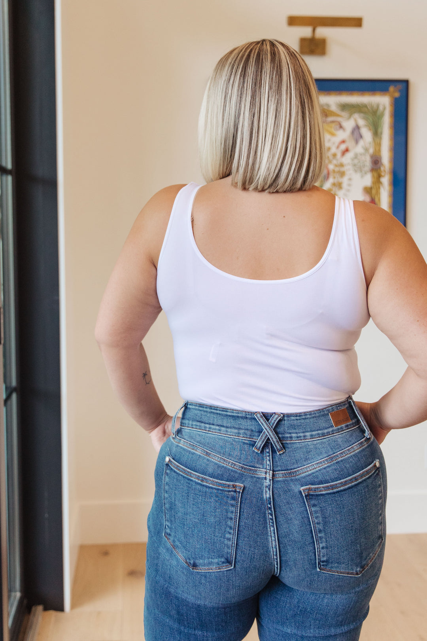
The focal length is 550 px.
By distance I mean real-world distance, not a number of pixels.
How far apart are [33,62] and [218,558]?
1548 millimetres

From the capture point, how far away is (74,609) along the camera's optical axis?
1892mm

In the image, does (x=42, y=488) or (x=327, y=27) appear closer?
(x=42, y=488)

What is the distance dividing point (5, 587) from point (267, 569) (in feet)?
2.40

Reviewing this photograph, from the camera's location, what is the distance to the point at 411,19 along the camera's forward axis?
2.21 metres

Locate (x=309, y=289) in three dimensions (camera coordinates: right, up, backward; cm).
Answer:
(13, 4, -75)

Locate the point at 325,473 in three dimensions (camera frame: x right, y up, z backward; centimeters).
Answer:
(16, -21, -76)

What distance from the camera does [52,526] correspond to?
1.85 meters

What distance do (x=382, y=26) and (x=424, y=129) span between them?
0.44 metres

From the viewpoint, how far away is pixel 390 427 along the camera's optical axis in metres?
1.01

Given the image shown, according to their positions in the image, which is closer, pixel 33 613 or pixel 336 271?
pixel 336 271

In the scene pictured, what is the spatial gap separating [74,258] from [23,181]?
50 cm

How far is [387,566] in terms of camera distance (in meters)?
2.17

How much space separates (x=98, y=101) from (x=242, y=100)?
153 cm

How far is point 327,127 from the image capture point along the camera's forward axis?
228 centimetres

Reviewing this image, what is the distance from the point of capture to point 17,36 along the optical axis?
1.67 m

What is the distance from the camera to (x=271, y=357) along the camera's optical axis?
79 centimetres

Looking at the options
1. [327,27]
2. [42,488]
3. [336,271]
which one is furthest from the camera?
[327,27]

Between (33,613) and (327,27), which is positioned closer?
(33,613)

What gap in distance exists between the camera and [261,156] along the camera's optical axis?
78 cm

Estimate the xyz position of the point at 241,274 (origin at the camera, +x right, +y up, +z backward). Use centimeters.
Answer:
(4, 6, -76)

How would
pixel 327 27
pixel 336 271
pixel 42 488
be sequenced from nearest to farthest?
1. pixel 336 271
2. pixel 42 488
3. pixel 327 27

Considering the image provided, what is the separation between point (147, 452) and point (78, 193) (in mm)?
1102
